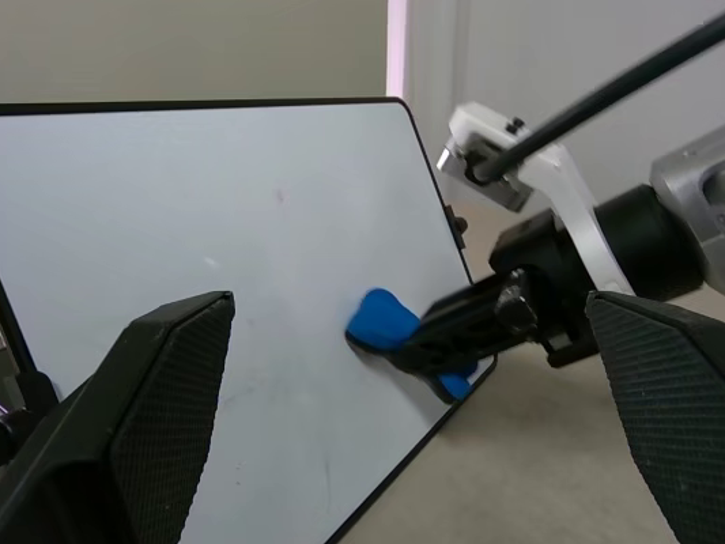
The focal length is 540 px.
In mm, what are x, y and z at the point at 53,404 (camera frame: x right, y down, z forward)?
(-94, 40, 161)

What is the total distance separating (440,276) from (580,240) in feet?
0.517

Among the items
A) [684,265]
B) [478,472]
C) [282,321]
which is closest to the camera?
[684,265]

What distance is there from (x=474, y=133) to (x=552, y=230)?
0.052 meters

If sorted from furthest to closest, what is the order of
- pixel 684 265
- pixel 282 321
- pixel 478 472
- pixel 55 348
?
1. pixel 478 472
2. pixel 282 321
3. pixel 684 265
4. pixel 55 348

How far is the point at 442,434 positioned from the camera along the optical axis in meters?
0.313

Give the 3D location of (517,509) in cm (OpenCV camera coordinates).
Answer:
(7.5, 11.5, 25.9)

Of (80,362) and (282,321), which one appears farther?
(282,321)

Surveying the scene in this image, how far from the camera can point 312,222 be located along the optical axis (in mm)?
270

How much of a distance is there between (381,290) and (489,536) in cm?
12.8

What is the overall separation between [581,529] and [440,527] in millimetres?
65

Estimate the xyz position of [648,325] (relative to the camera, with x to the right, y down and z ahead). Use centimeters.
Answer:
(4.4, 0.8, 8.4)

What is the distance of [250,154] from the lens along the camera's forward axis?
25.1cm

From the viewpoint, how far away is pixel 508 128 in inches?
8.05

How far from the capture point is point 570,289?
8.40 inches

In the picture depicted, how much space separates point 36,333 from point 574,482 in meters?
0.254

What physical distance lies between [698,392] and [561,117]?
122 millimetres

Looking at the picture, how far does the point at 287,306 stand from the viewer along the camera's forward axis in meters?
0.243

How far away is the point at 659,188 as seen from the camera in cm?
19.7

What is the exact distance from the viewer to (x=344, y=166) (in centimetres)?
30.3

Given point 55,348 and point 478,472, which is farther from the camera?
point 478,472

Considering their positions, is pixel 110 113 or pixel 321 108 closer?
pixel 110 113

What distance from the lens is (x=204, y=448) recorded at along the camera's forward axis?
8.8cm
